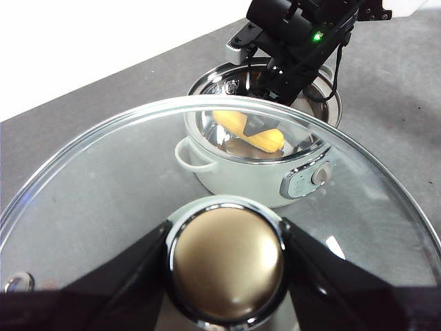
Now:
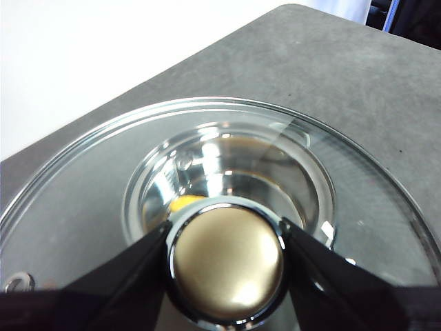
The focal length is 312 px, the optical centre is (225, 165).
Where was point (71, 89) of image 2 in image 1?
[147, 32]
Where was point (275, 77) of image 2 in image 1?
hidden
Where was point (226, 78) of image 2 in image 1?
hidden
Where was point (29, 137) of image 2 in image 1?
[111, 67]
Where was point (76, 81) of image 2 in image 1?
[152, 26]
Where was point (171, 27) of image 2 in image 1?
out of view
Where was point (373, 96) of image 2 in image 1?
[407, 62]
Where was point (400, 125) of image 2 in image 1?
[425, 88]
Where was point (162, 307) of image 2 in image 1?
on the gripper
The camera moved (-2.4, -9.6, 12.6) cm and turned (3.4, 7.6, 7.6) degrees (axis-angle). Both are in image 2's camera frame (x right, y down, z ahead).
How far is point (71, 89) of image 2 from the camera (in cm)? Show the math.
Match in image 1: (147, 32)
Lens distortion: small
With the camera's turn undone = (147, 32) rotated by (-3.4, -7.6, -7.6) degrees = (87, 62)
Parallax in y = 62 - 89 = -27 px
Pixels from centre = 62 - 165 = -103 px
Depth = (focal length * move down - pixels from centre * move ahead) / parallax = (312 * (-9.6) - (-103) * 12.6) / (-27) = (-2995.2 - (-1297.8)) / (-27) = -1697.4 / (-27) = 62.9 cm
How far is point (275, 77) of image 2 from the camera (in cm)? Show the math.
Match in image 1: hidden, so can't triangulate
Estimated depth ~ 72.6 cm
